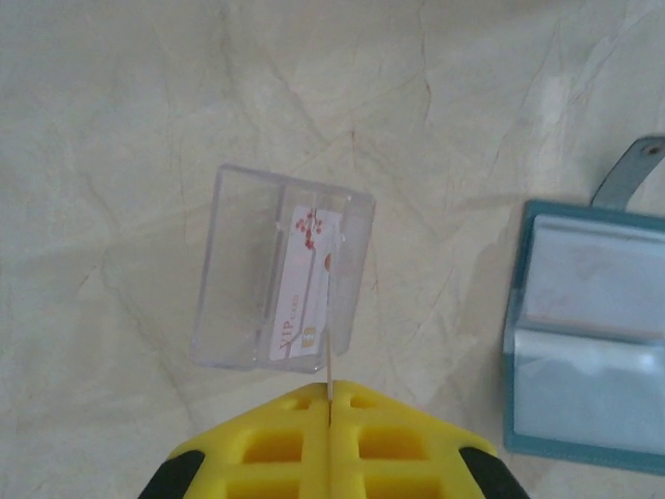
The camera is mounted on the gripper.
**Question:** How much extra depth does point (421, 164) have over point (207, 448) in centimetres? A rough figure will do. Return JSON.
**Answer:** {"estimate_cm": 19}

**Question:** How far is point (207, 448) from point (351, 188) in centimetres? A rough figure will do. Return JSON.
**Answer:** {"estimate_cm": 21}

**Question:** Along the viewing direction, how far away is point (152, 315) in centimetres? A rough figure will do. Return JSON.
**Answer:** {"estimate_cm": 27}

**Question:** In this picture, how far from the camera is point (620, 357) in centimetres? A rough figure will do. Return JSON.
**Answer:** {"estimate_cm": 25}

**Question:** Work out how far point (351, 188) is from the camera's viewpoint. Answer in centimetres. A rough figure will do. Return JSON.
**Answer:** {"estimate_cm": 26}

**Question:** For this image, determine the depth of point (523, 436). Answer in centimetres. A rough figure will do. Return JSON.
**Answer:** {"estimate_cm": 24}

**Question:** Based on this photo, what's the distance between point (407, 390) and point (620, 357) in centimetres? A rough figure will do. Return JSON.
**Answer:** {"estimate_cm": 14}

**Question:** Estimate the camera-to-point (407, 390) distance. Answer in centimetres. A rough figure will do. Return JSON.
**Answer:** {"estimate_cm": 27}

